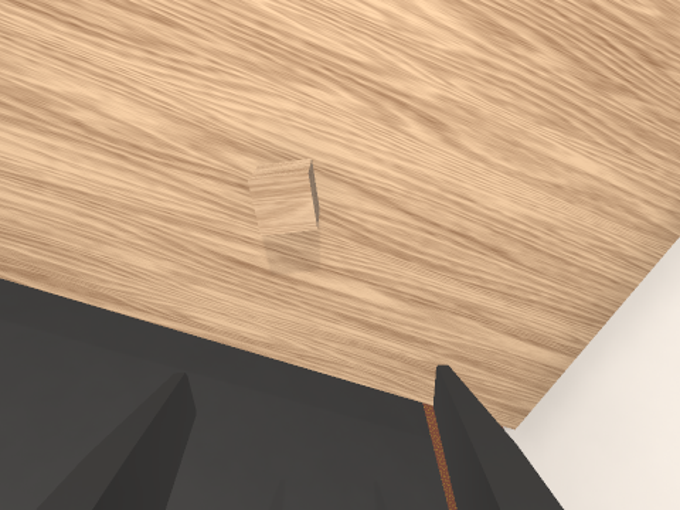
> Which sits in front relative to the camera, the spot at pixel (55, 441) or the cube at (285, 197)?
the cube at (285, 197)
> distance from camera to the spot at pixel (299, 473)?
approximately 42.6 cm
> Along the viewing direction, how far away is the spot at pixel (601, 92)?
approximately 24.2 cm
> What is the Euclidean distance between the spot at pixel (20, 95) and the cube at (285, 197)?
approximately 17.3 cm
> From the camera, how far is the spot at pixel (3, 156)?
approximately 25.6 cm
> Of the two, the spot at pixel (63, 87) and the spot at pixel (224, 458), which one is farther back?
the spot at pixel (224, 458)
> Using depth, how far is the spot at pixel (55, 441) from the spot at pixel (224, 458)?
approximately 15.3 cm
